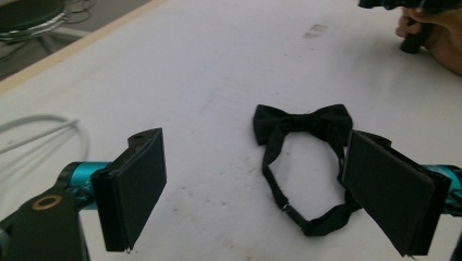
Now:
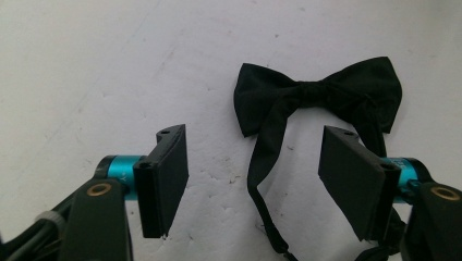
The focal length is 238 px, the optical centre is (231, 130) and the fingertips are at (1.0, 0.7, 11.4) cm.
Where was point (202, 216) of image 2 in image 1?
[231, 191]
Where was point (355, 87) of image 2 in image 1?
[325, 118]
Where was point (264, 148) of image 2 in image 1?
[270, 148]
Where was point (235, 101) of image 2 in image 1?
[253, 124]
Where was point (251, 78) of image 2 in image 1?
[262, 112]
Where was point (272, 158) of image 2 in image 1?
[277, 154]
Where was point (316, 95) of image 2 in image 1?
[302, 121]
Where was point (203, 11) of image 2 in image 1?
[231, 78]
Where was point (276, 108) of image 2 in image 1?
[277, 127]
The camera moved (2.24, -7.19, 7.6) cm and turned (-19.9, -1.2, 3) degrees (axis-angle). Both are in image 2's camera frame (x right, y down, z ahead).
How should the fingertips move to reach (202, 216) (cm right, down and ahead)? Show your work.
Match in image 1: (231, 191)
Lens distortion: small
Without the rotation = (231, 191) rotated by (19.9, 1.2, -3) degrees = (237, 107)
Shift in y = 107 - 216 = -109 px
Pixels from centre = 107 - 130 = -23 px
Depth = (focal length × move down - pixels from centre × move ahead) / shift = (238 × (-7.19) - (-23) × 7.6) / (-109) = (-1711.22 - (-174.8)) / (-109) = -1536.42 / (-109) = 14.1 cm
Right of the camera = (x - centre x) × depth / focal length = (202 - 231) × 14.1 / 238 = -1.7 cm
Down from the camera = (y - centre y) × depth / focal length = (216 - 130) × 14.1 / 238 = 5.1 cm
Offset = (right, down, depth) - fingertips = (-1.7, 5.1, 14.1) - (1.0, 0.7, 11.4) = (-2.7, 4.4, 2.7) cm
Between the fingers? no
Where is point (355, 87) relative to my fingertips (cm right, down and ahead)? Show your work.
Match in image 1: (325, 118)
Lens distortion: small
Without the rotation = (325, 118) rotated by (19.9, 1.2, -3) degrees = (336, 24)
Shift in y = 24 - 87 = -63 px
Pixels from centre = 24 - 130 = -106 px
Depth = (focal length × move down - pixels from centre × move ahead) / shift = (238 × (-7.19) - (-106) × 7.6) / (-63) = (-1711.22 - (-805.6)) / (-63) = -905.62 / (-63) = 14.4 cm
Right of the camera ≈ 7.7 cm
Down from the camera ≈ -2.6 cm
Offset = (right, down, depth) - fingertips = (7.7, -2.6, 14.4) - (1.0, 0.7, 11.4) = (6.7, -3.3, 3.0) cm
Between the fingers? no
